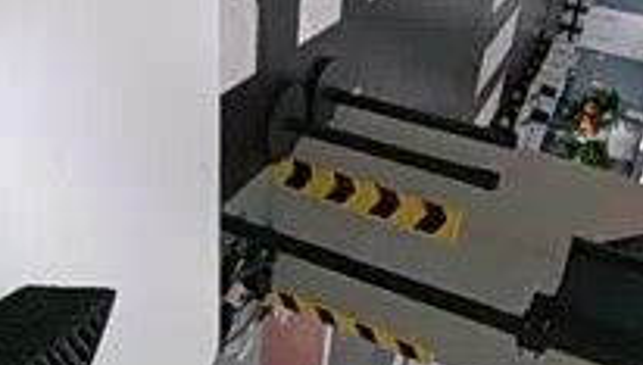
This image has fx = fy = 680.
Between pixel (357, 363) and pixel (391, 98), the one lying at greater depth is pixel (357, 363).
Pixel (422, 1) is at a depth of 4.14 metres.
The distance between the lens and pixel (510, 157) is 3.10 metres.
